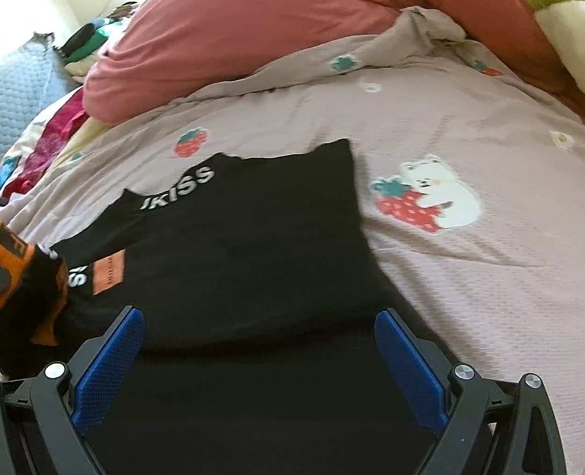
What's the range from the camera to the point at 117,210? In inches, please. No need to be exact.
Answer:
Roughly 12 inches.
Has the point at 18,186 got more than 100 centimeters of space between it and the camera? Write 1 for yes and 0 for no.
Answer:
0
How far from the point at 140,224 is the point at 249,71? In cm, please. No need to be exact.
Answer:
Roughly 31 centimeters.
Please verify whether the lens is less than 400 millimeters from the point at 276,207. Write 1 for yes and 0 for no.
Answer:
1
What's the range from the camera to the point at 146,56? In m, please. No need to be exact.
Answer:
Roughly 0.39 meters.
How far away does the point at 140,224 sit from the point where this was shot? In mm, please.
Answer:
Roughly 280 millimeters.
